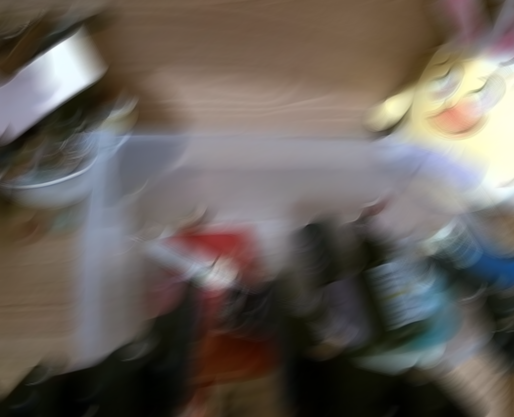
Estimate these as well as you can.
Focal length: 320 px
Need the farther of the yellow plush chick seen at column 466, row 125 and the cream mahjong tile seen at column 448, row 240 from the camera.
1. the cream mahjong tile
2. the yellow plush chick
2
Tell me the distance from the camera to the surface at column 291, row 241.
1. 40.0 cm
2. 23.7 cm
2
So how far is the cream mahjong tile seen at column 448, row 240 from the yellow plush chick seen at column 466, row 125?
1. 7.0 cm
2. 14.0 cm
2
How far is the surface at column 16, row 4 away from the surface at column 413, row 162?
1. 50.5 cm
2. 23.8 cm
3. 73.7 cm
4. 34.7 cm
4
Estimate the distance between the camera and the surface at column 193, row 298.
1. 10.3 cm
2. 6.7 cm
1
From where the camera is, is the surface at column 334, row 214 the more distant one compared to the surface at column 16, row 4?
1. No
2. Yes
2
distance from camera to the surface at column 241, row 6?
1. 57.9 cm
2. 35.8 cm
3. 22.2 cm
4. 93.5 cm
3
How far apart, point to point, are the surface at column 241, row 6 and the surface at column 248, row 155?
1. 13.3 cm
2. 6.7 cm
1
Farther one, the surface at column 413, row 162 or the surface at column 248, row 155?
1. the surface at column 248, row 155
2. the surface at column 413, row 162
2
